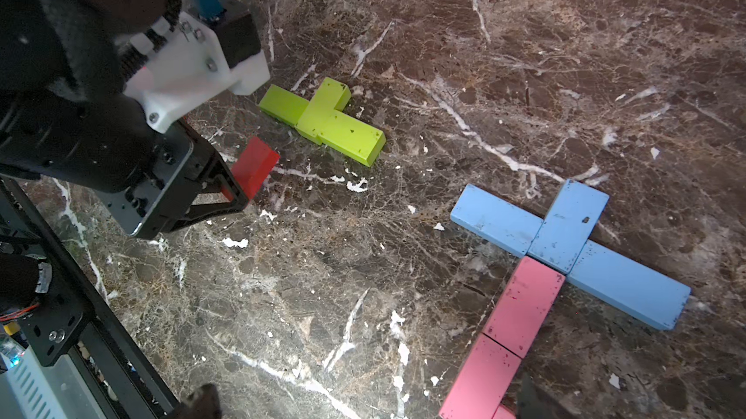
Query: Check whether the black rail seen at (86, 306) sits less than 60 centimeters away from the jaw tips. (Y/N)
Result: Y.
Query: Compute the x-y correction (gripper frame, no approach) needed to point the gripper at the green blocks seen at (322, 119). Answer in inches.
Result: left: 2, then up: 2
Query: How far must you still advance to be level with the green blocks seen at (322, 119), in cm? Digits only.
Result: 24
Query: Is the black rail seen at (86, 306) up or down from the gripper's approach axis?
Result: down
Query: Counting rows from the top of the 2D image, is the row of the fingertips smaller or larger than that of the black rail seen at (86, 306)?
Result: Larger.
